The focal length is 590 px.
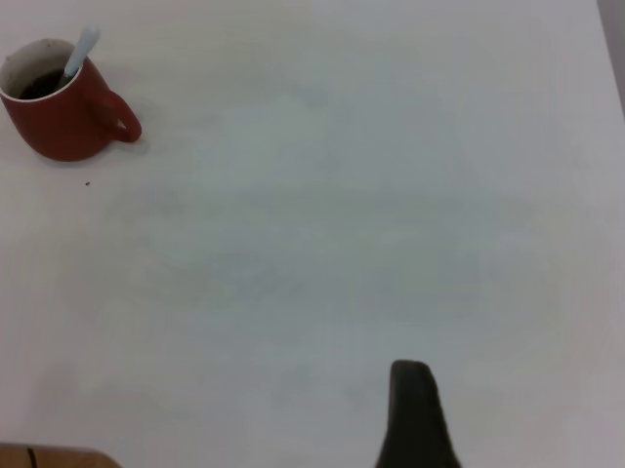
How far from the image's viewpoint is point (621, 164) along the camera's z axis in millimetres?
569

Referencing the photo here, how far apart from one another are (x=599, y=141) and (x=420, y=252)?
0.713 ft

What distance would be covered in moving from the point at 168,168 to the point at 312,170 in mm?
141

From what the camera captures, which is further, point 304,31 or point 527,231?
point 304,31

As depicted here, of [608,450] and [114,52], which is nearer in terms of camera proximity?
[608,450]

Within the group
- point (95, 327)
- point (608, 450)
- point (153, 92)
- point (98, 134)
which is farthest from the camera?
point (153, 92)

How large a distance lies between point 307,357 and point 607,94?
1.349 feet

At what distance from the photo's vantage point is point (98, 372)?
0.487 m

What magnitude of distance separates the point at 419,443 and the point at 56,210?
1.761ft

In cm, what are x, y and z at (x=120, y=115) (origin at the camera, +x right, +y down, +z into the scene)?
(-17.5, -11.6, 56.0)

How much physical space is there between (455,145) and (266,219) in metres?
0.201

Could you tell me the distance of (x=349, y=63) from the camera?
641 millimetres

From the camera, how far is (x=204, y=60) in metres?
0.649

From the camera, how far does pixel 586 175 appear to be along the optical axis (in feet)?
1.850

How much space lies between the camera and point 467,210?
0.550m

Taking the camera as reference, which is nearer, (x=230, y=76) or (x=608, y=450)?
(x=608, y=450)

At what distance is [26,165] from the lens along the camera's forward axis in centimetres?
58.9

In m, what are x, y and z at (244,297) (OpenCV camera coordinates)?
(-0.054, 0.051, 0.515)

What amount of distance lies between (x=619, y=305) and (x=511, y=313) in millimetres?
91

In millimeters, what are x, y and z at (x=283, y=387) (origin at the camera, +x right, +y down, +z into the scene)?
(-19, 119, 477)

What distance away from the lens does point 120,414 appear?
47.0 centimetres

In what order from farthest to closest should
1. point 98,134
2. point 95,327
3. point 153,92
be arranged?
1. point 153,92
2. point 98,134
3. point 95,327

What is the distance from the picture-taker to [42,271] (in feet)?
1.748
